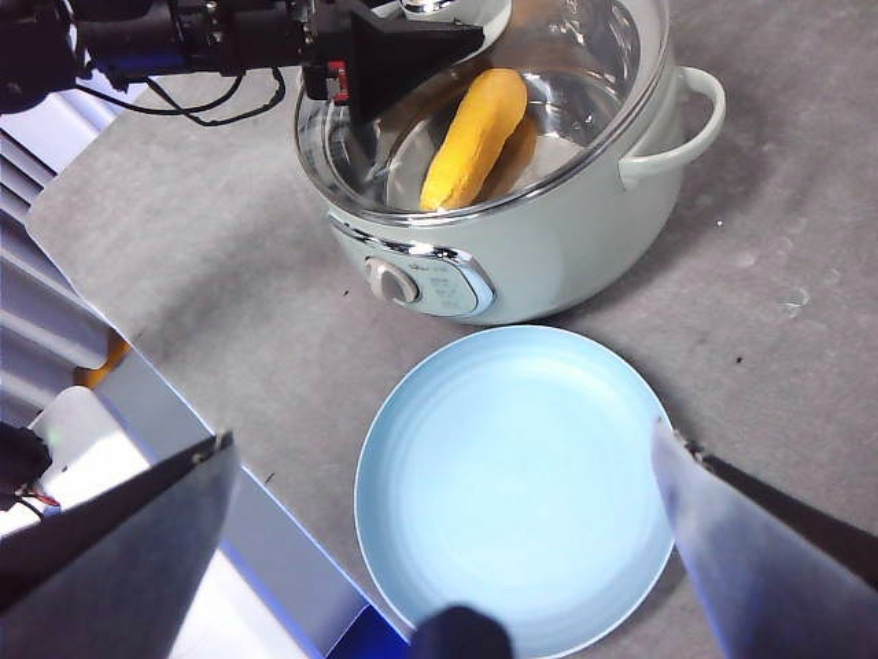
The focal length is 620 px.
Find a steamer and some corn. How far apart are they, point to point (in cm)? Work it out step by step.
Steamer: pixel (548, 234), depth ≈ 34.8 cm
Corn: pixel (472, 136), depth ≈ 42.0 cm
Difference in the image plane ≈ 8.7 cm
Depth difference = 42.0 − 34.8 = 7.2 cm
Straight-line distance = √(difference in the image plane² + depth difference²) = √(8.7² + 7.2²) = 11.3 cm
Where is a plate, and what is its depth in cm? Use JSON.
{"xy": [515, 481], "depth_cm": 38.9}
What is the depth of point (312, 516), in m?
0.43
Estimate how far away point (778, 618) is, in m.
0.09
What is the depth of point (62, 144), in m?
1.45
